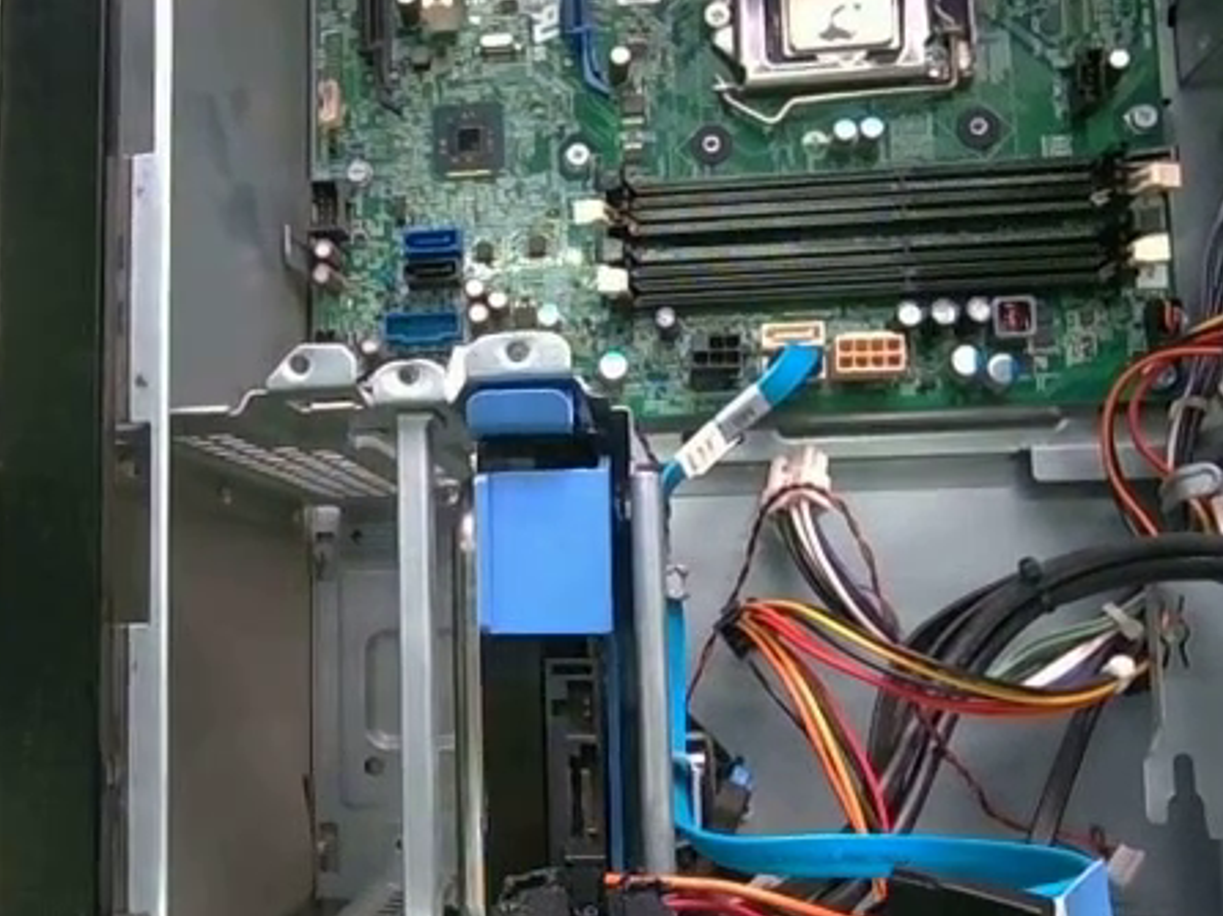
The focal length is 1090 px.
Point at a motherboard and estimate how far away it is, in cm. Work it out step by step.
Position in the image: (678, 111)
Opposite edges: (313, 137), (1164, 137)
Size in pixels = 1164 - 313 = 851 px
Physical size ≈ 24.9 cm
Distance from the camera = focal length * physical size / size in pixels = 1090 * 24.9 / 851 = 31.9 cm
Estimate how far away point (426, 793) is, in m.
0.179
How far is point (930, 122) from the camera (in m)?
0.314
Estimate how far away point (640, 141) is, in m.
0.325
